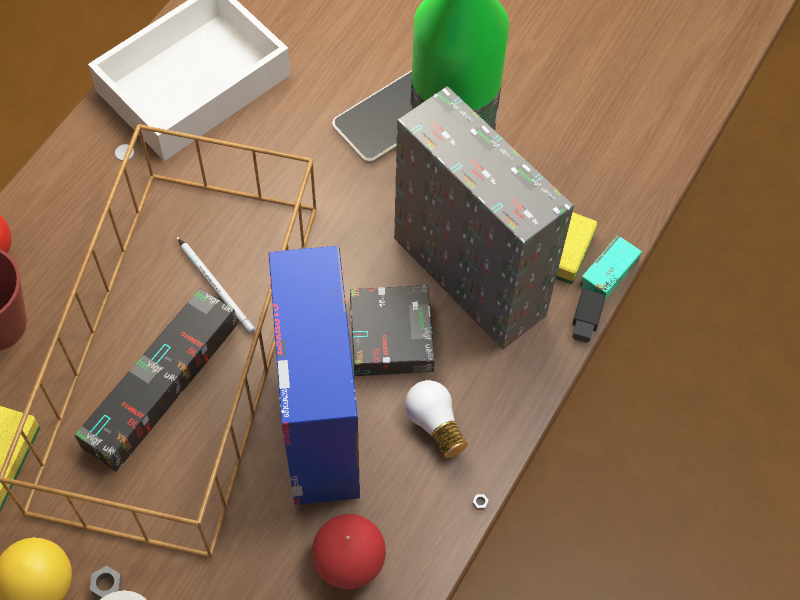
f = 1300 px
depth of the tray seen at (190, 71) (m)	1.46
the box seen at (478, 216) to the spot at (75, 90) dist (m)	1.58
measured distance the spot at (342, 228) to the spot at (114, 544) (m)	0.40
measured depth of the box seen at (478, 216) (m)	1.16
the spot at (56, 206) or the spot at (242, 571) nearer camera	spot at (242, 571)
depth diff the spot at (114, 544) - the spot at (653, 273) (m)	-1.16
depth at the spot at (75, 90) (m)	2.53
